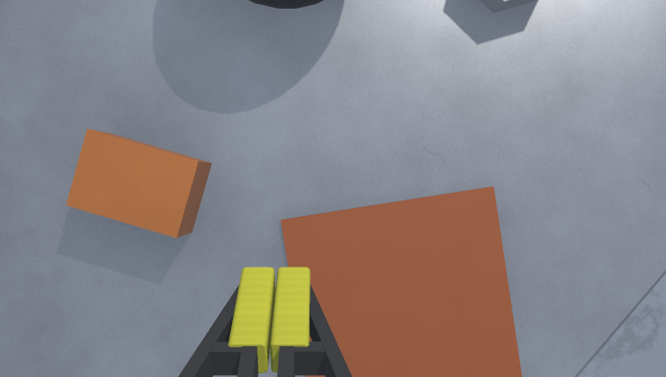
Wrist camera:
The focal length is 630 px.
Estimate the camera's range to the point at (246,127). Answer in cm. Close to 25.5 centimetres.
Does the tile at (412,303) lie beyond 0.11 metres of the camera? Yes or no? Yes
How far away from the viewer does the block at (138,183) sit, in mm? Roughly 231 millimetres from the viewpoint.
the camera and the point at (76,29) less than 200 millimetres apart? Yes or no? No
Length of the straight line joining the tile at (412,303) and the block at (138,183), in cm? I get 11.6 centimetres.
